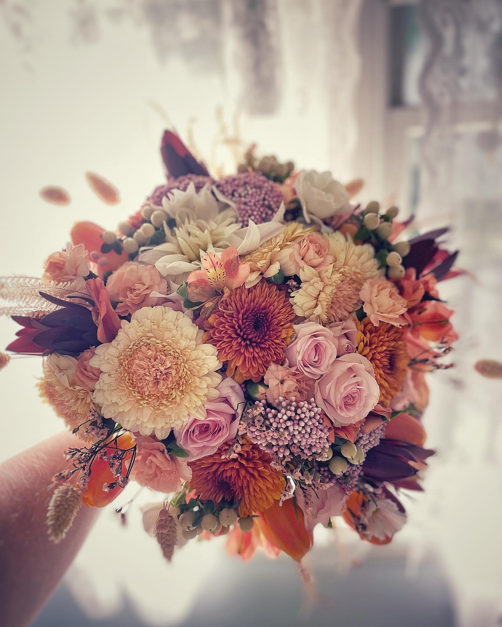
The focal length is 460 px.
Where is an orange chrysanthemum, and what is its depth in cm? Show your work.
Position in the image: (238, 478)
Opposite edges: (192, 471), (284, 486)
Size in the image = √((284 − 192)² + (486 − 471)²) = 93 px
True size ≈ 7.0 cm
Depth = focal length × true size ÷ size in the image = 460 × 7.0 ÷ 93 = 34.6 cm
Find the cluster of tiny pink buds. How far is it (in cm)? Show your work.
Position in the image: (290, 429)
Opposite edges: (248, 424), (328, 433)
Size in the image = √((328 − 248)² + (433 − 424)²) = 81 px
True size ≈ 5.8 cm
Depth = focal length × true size ÷ size in the image = 460 × 5.8 ÷ 81 = 32.9 cm
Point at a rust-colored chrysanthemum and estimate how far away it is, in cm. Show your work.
Position in the image: (251, 330)
Opposite edges: (231, 376), (269, 283)
Size in the image = √((269 − 231)² + (376 − 283)²) = 100 px
True size ≈ 7.5 cm
Depth = focal length × true size ÷ size in the image = 460 × 7.5 ÷ 100 = 34.5 cm
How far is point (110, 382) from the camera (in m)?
0.332
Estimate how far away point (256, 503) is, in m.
0.349
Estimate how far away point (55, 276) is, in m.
0.349
